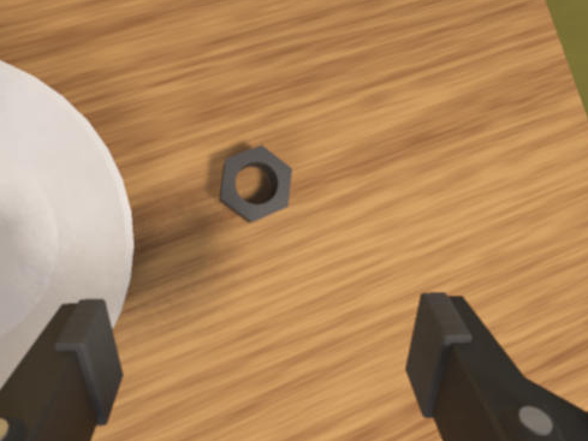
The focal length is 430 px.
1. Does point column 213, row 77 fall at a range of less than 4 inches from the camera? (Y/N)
N.
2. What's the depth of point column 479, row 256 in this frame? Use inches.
About 9.6 inches.
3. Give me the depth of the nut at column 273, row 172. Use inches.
About 8.1 inches.
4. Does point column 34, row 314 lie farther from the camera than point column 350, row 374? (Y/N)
N.
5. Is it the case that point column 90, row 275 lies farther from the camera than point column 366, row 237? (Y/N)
N.
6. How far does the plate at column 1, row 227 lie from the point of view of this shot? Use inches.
About 7.4 inches.
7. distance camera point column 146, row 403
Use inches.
About 8.0 inches.
